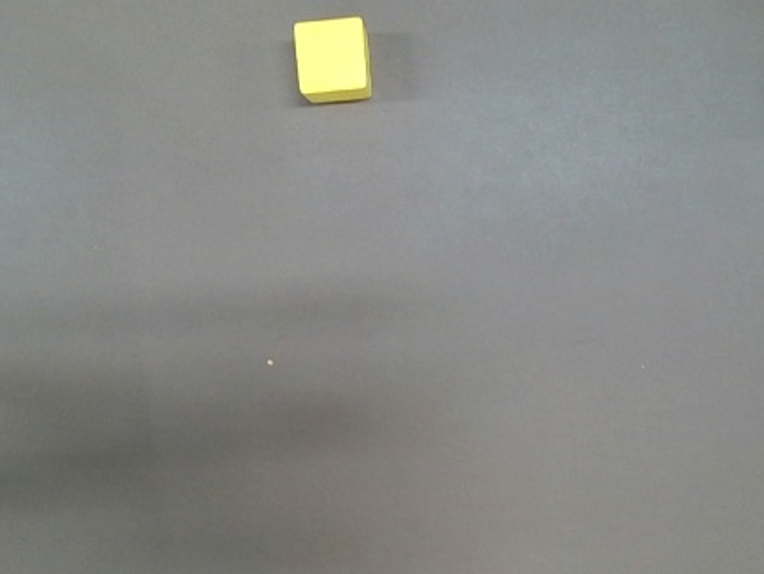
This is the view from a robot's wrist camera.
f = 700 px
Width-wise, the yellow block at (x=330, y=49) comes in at 5 cm.
